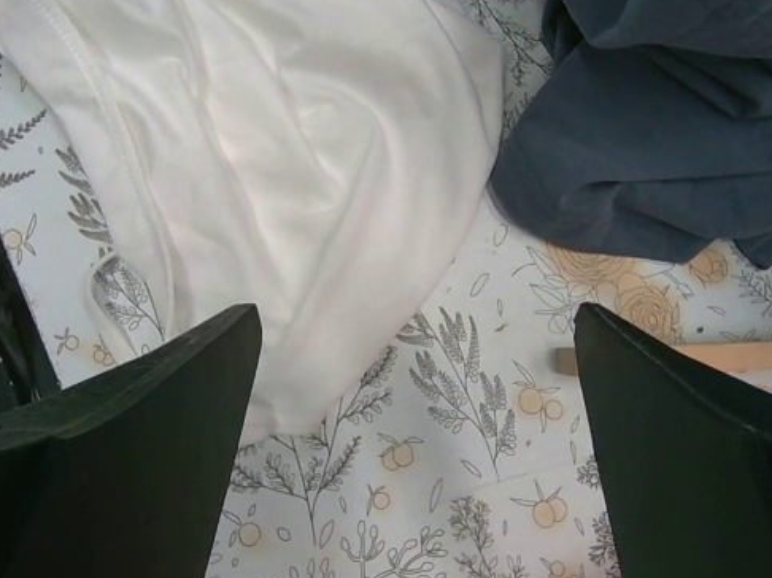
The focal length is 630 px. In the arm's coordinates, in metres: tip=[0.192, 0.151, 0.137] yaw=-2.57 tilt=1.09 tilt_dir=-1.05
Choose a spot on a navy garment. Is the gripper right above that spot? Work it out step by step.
Navy garment: at (736, 16)
Spot straight below the gripper: (390, 344)
Gap right in the picture: about 0.094 m
Gap up in the picture: about 0.088 m
Picture right, in the arm's axes = (cos(yaw), sin(yaw)) = (cos(-2.57), sin(-2.57)) = (-0.841, -0.541)
Picture up, in the arm's axes = (-sin(yaw), cos(yaw)) = (0.541, -0.841)
Move = gap right * picture right + gap up * picture up = 0.094 * (-0.841, -0.541) + 0.088 * (0.541, -0.841) = (-0.031, -0.125) m
Goal = tip + move = (0.192, 0.151) + (-0.031, -0.125) = (0.161, 0.026) m
Distance to move = sqrt((-0.031)^2 + (-0.125)^2) = 0.129 m
Lined up (within 0.02 m)? 0.129 >= 0.02, so no
